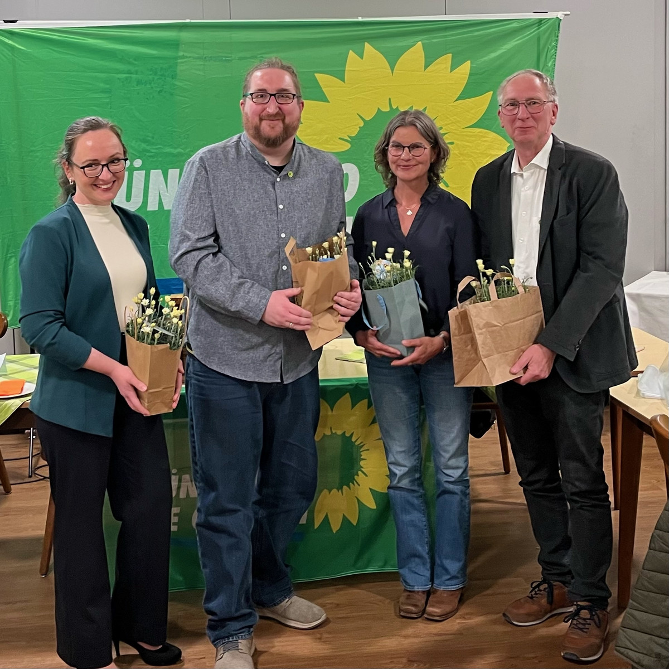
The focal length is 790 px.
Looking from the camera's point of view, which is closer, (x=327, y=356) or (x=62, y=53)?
(x=327, y=356)

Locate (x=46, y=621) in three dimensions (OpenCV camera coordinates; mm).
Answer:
(-949, 947, 2602)

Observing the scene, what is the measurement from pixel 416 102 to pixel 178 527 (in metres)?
2.44

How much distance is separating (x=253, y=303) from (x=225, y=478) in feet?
1.68

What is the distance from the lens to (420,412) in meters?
2.61

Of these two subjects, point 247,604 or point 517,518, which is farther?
point 517,518

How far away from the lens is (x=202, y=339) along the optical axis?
86.0 inches

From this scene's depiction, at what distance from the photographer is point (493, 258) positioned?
2367 mm

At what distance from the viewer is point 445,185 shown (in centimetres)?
403

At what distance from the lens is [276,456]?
7.77 feet

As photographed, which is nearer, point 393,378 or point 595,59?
point 393,378

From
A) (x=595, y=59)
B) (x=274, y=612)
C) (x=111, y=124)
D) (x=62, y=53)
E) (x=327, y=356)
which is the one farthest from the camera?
(x=595, y=59)

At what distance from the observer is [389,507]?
109 inches

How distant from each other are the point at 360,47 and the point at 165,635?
289 centimetres

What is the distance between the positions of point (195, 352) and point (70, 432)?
1.28ft

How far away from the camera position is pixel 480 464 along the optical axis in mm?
4074

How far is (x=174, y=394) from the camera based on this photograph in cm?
211

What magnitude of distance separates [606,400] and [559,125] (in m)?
3.15

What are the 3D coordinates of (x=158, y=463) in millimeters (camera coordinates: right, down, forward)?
(-490, 358, 2191)

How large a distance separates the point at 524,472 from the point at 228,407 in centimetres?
97

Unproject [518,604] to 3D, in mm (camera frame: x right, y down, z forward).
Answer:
(585, 856, 2508)

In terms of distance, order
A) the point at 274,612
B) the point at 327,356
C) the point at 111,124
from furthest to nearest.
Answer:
1. the point at 327,356
2. the point at 274,612
3. the point at 111,124

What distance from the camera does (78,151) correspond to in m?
2.04
